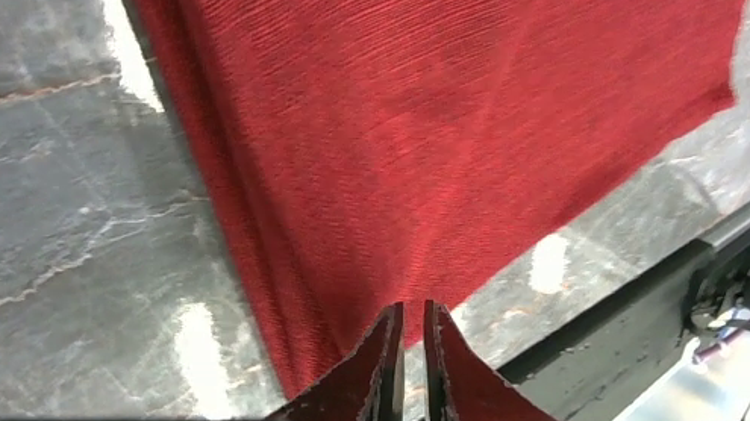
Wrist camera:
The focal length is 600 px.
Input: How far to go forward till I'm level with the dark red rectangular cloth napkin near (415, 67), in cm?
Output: 6
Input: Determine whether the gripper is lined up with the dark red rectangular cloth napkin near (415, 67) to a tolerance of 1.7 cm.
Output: No
